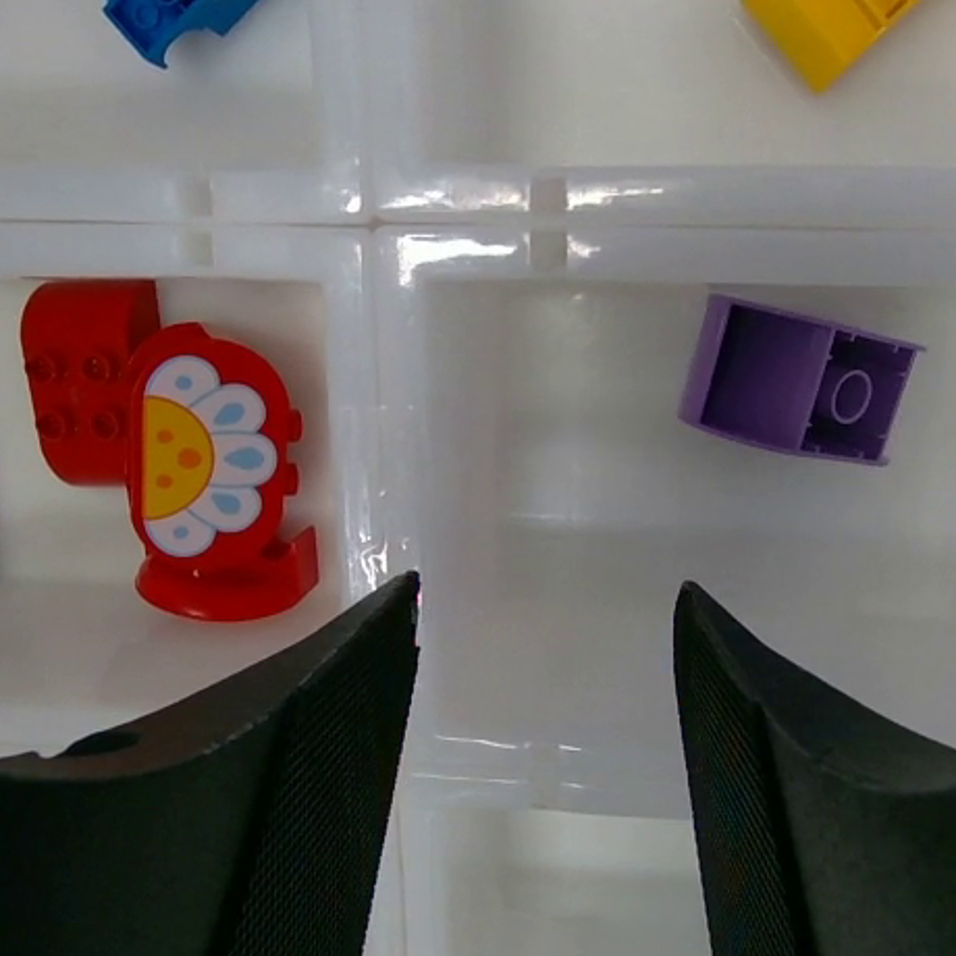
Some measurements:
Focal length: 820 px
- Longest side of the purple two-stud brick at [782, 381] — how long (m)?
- Approximately 0.053 meters.
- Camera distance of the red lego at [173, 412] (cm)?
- The red lego at [173, 412] sits about 20.5 centimeters away.
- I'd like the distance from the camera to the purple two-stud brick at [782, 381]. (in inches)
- It's 7.4 inches away.
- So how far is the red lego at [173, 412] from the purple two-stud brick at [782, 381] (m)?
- Approximately 0.151 meters.
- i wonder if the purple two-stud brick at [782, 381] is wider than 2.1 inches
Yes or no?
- No
